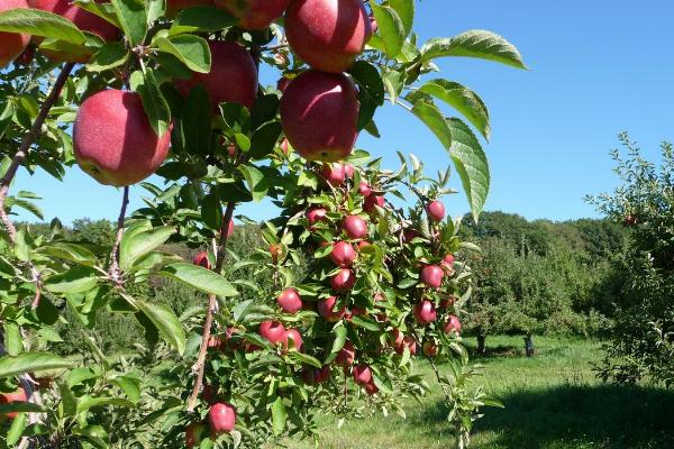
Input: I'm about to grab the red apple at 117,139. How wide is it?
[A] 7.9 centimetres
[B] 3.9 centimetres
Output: A
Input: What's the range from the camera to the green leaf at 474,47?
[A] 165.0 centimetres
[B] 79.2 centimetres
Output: B
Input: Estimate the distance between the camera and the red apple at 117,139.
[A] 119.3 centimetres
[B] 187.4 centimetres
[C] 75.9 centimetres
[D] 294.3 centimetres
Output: C
